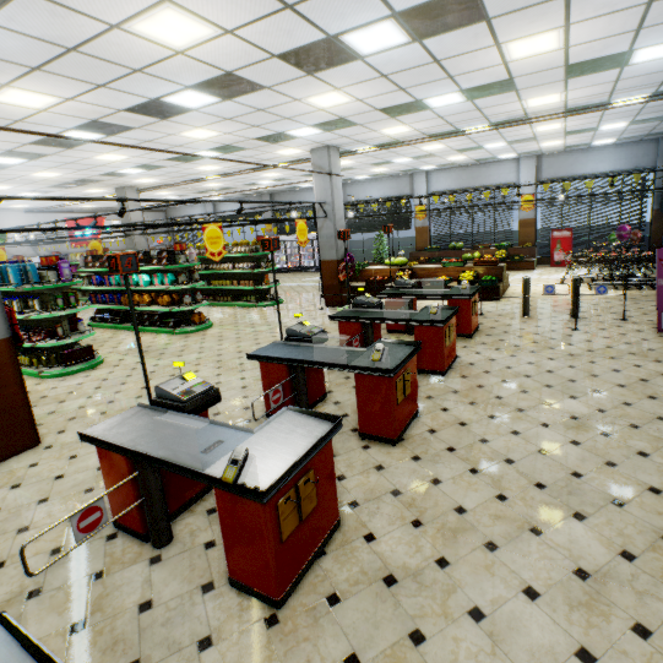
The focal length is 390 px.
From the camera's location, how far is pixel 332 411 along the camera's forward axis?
5800 mm

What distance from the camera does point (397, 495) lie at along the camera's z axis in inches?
155

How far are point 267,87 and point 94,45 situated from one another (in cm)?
262

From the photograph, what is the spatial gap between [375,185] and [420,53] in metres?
16.3

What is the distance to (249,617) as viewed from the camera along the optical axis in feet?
9.51

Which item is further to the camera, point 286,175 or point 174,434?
point 286,175

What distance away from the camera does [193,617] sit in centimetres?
295

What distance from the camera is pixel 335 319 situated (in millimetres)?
7323

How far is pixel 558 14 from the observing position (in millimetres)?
4640

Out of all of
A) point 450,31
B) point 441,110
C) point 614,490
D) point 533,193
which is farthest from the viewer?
point 533,193

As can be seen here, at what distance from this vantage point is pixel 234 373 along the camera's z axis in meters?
7.75

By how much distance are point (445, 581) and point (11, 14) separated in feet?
21.7

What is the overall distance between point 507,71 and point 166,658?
871 cm

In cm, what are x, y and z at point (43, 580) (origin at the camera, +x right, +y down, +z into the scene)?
(-235, 202, 341)

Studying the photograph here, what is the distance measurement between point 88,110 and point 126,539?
7154mm

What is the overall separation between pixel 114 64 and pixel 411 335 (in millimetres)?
7204

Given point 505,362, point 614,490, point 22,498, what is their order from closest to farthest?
point 614,490 < point 22,498 < point 505,362

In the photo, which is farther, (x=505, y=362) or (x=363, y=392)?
(x=505, y=362)

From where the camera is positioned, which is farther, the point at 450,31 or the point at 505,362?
the point at 505,362

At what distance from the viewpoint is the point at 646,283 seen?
1129 centimetres

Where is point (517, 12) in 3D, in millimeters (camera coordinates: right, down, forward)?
(2302, -3933, 4548)

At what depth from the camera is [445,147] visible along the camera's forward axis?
13.4 metres

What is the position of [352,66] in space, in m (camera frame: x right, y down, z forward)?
(0.33, -4.10, 5.83)
